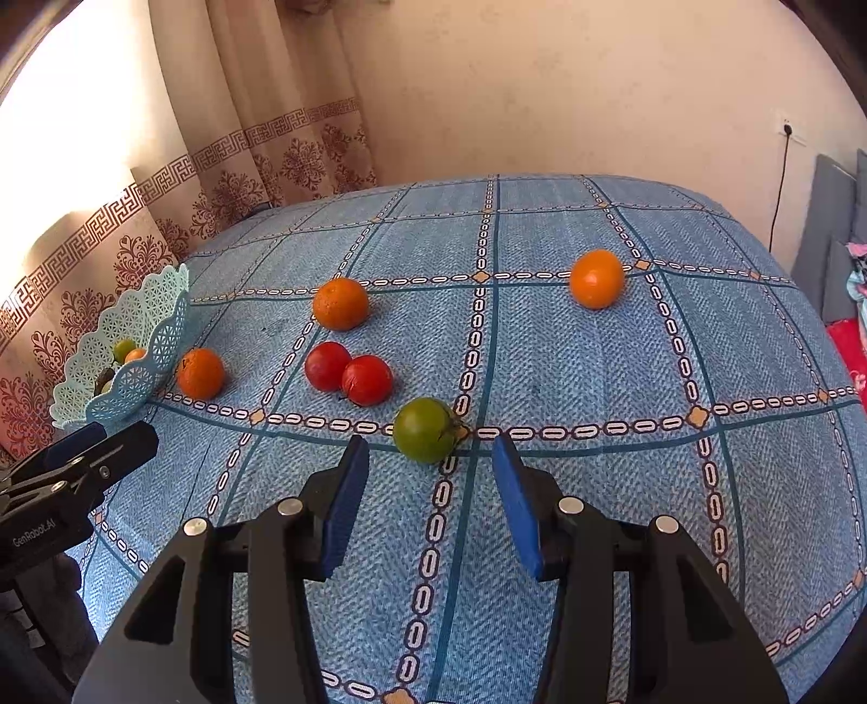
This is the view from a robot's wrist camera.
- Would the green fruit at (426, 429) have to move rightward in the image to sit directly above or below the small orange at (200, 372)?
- no
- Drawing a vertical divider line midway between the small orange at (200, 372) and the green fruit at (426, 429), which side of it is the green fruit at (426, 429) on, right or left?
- right
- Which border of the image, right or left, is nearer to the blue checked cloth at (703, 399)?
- right
